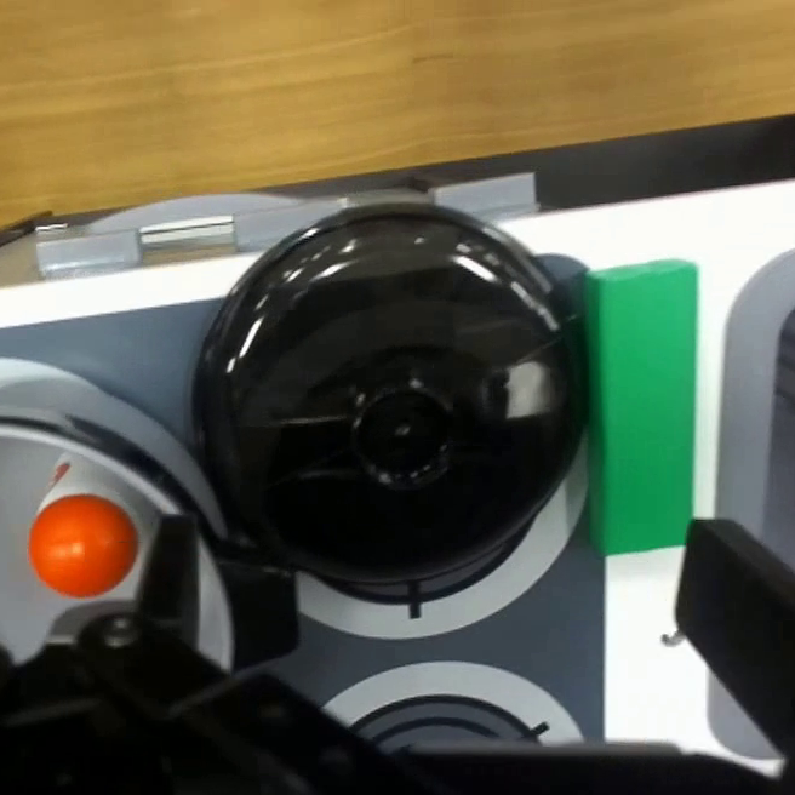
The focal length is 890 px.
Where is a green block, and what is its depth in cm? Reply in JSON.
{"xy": [642, 406], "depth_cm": 26.8}
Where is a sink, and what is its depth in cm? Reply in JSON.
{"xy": [750, 399], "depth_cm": 28.4}
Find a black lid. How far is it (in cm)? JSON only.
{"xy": [401, 389], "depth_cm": 26.5}
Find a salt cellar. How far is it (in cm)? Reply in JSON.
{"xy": [81, 547], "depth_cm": 23.7}
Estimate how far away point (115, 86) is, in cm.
72.3
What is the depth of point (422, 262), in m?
0.257
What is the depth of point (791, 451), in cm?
36.6
